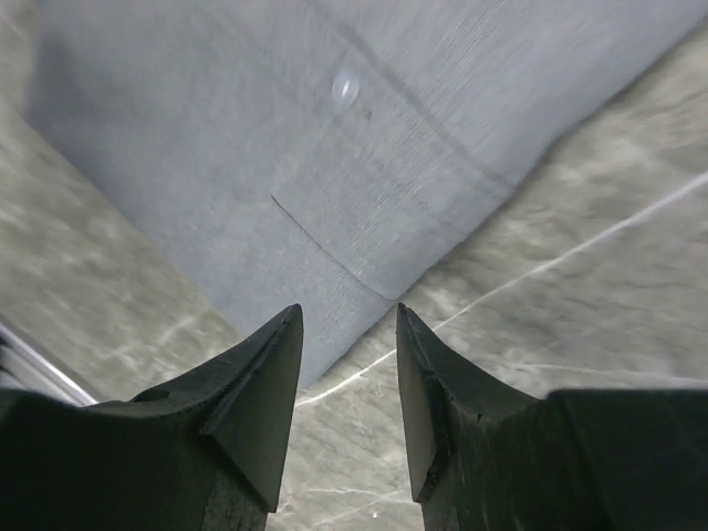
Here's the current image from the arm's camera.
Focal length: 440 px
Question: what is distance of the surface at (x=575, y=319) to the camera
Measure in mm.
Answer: Somewhere near 186 mm.

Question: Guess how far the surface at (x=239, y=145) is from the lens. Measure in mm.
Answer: Approximately 188 mm.

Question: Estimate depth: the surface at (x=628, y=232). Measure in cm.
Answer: Close to 16.8 cm.

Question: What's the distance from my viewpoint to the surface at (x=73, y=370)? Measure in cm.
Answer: Maybe 32.9 cm.

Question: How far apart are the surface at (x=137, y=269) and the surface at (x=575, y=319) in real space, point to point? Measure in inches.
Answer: Somewhere around 9.7 in.

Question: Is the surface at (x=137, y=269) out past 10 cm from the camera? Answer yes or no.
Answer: yes

